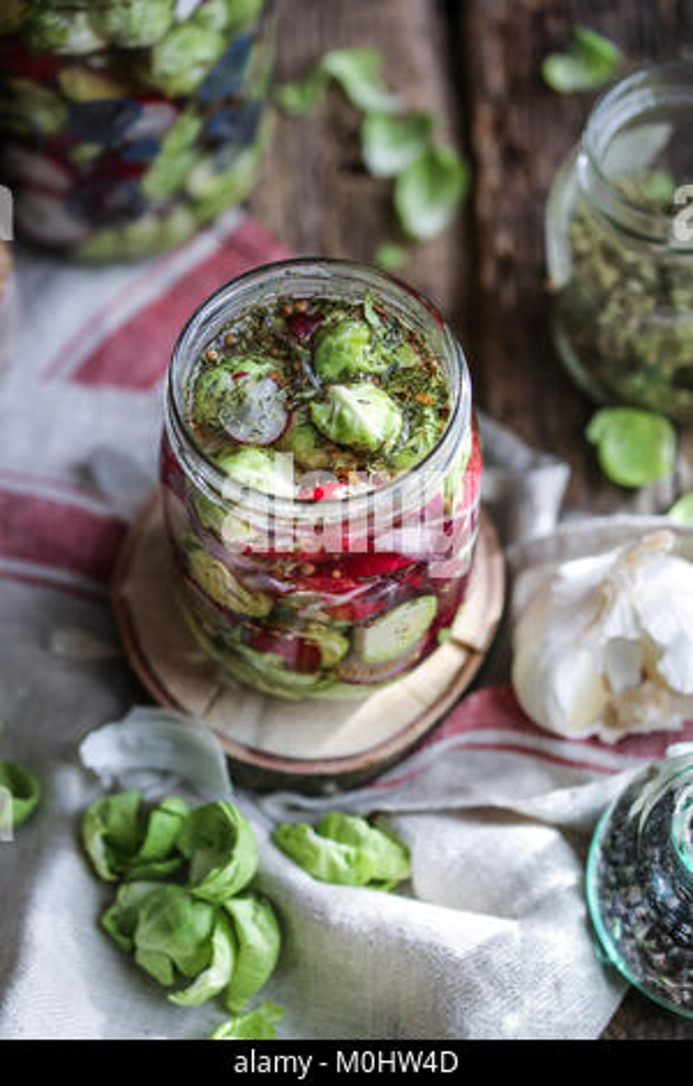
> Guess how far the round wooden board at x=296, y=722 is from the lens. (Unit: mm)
654 mm
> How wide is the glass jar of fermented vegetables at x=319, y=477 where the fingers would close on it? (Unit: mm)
82 mm
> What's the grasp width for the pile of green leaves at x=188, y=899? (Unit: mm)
46 mm
